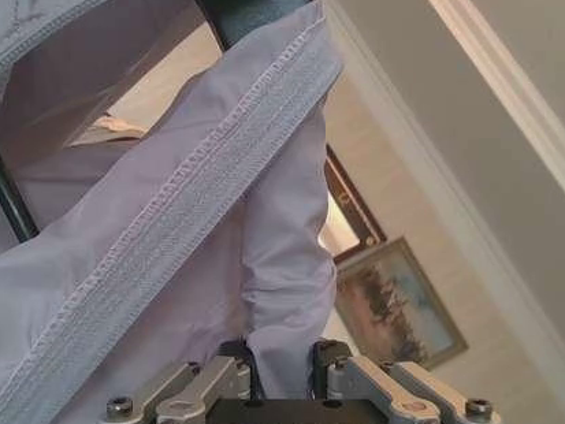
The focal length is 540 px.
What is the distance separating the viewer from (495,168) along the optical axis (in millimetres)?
3172

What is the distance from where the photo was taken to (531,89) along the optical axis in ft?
8.911

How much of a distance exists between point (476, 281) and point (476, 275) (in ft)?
0.119

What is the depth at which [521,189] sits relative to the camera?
303.2 centimetres

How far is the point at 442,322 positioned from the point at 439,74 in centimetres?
154.5

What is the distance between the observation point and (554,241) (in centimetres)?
300.5

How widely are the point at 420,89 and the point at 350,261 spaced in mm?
1199

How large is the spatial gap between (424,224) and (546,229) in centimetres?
80.3

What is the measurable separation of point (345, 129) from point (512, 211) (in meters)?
1.224

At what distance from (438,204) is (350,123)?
820mm

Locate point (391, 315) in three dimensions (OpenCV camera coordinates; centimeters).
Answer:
(70.3, 67.0, 348.0)

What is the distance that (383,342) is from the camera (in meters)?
3.437

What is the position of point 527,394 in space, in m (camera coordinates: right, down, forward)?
(1.531, 1.147, 3.378)

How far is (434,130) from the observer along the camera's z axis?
3.611 metres

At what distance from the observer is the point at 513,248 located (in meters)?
3.427

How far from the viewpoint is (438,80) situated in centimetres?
325.9

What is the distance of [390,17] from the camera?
3.404 m

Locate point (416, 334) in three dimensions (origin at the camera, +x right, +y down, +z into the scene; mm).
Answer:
(856, 788, 3454)
